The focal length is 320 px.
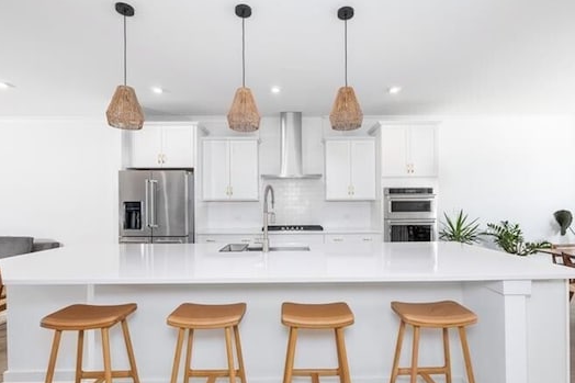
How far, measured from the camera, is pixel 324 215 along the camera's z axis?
4973mm

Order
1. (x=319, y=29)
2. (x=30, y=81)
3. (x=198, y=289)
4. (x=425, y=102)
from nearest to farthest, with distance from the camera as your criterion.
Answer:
1. (x=198, y=289)
2. (x=319, y=29)
3. (x=30, y=81)
4. (x=425, y=102)

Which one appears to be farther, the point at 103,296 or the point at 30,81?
the point at 30,81

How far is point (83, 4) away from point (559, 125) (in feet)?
20.4

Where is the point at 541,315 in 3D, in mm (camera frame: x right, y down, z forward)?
(1367, 668, 1688)

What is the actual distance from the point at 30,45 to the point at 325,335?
329 cm

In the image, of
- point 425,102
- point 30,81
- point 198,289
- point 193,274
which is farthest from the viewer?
point 425,102

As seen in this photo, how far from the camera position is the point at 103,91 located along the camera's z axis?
3.88 m

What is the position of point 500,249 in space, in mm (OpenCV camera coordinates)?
(3161, 865, 4700)

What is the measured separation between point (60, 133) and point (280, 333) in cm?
486

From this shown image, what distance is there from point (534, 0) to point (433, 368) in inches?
96.3

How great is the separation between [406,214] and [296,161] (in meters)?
1.68

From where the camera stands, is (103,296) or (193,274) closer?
(193,274)

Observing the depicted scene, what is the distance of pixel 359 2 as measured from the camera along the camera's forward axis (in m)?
2.19

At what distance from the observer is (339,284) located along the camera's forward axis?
200 cm

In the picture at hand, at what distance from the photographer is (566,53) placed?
295 centimetres

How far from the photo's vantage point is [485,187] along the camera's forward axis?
4.99 m

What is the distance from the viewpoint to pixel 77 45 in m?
2.79

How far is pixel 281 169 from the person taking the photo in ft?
15.4

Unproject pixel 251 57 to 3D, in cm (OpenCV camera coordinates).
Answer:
(-32, -120, 299)

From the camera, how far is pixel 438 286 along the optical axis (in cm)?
201

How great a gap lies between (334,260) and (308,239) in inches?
99.6

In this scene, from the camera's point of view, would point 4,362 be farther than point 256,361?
Yes
